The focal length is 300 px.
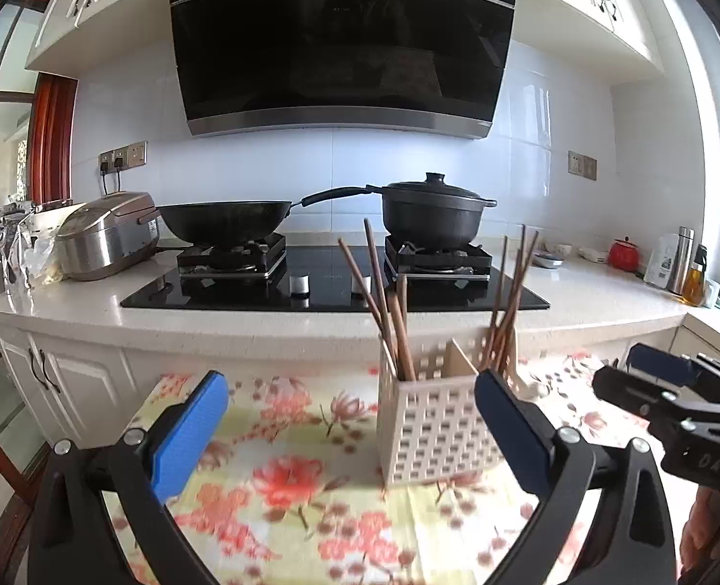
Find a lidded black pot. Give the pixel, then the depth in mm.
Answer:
(431,212), 552 mm

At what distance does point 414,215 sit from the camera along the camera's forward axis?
571 millimetres

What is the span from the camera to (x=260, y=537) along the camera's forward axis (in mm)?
196

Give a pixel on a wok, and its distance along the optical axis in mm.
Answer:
(227,217), 500 mm

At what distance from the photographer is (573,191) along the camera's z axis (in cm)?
90.9

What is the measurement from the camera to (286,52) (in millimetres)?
566

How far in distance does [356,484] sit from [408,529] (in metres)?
0.076

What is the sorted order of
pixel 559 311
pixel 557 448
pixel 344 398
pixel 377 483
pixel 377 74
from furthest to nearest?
1. pixel 377 74
2. pixel 559 311
3. pixel 344 398
4. pixel 377 483
5. pixel 557 448

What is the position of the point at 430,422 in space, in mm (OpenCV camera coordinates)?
(59, 107, 227)

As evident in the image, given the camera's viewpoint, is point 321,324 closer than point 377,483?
No

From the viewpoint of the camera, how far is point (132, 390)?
0.437m

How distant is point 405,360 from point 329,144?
791 millimetres

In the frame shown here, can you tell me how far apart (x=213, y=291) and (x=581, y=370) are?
712mm

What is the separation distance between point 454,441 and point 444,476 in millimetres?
61

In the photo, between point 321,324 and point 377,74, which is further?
point 377,74

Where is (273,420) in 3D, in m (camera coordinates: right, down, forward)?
(-0.111, 0.166, 0.354)

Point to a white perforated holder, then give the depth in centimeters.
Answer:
[435,431], 23.2 centimeters

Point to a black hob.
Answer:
(333, 285)

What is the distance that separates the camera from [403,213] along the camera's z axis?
1.914ft

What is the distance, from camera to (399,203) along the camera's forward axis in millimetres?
585

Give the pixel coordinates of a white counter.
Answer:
[85, 304]

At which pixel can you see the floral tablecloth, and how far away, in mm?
[280,493], 249 mm

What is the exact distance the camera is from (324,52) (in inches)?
22.70
